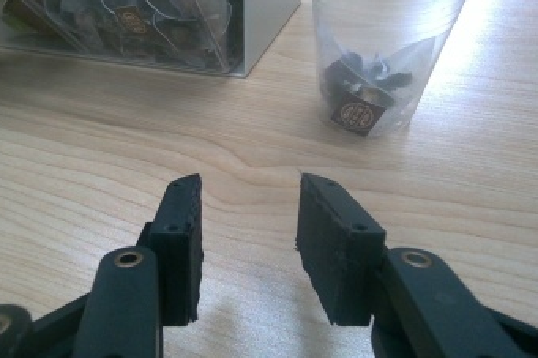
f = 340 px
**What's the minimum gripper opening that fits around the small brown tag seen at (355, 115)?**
1.9 cm.

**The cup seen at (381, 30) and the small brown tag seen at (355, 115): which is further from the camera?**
The small brown tag.

